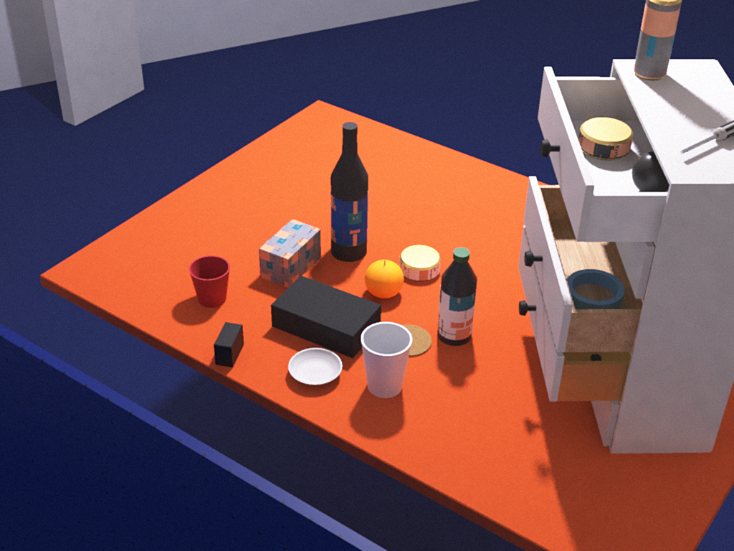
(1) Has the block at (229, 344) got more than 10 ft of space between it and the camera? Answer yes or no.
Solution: no
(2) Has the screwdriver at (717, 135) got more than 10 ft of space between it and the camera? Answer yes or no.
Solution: no
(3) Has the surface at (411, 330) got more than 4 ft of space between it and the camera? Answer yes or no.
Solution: yes
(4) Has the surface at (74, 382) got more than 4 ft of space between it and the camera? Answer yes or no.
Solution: yes
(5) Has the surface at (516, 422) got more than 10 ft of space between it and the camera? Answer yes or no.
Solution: no
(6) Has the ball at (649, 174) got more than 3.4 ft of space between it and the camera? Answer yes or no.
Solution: yes
